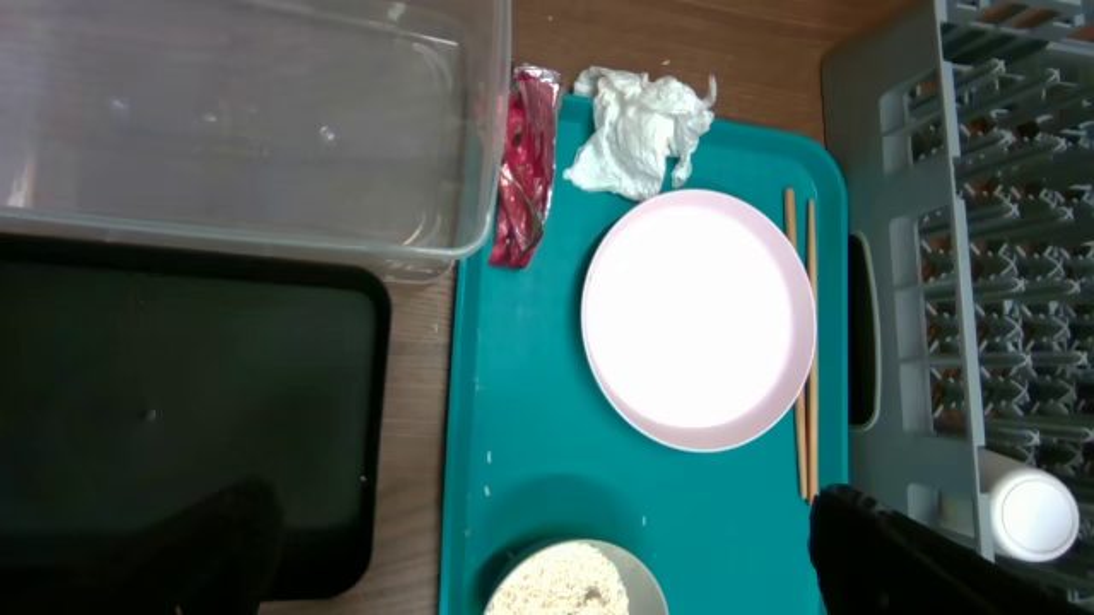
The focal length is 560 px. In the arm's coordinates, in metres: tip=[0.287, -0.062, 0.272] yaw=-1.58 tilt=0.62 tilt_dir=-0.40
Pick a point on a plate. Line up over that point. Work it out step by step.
Plate: pixel (696, 299)
Spot straight below the gripper: (434, 406)
Gap right in the image ≈ 0.190 m
Gap up in the image ≈ 0.078 m
Image right, in the arm's axes = (cos(yaw), sin(yaw)) = (cos(-1.58), sin(-1.58)) = (-0.009, -1.000)
Image up, in the arm's axes = (-sin(yaw), cos(yaw)) = (1.000, -0.009)
Move = gap right × image right + gap up × image up = 0.190 × (-0.009, -1.000) + 0.078 × (1.000, -0.009) = (0.076, -0.191) m
New position = tip + move = (0.287, -0.062) + (0.076, -0.191) = (0.363, -0.253) m
Distance to move = √(0.076² + (-0.191)²) = 0.206 m
Lined up before the move (within 0.02 m)? 0.206 ≥ 0.02, so no
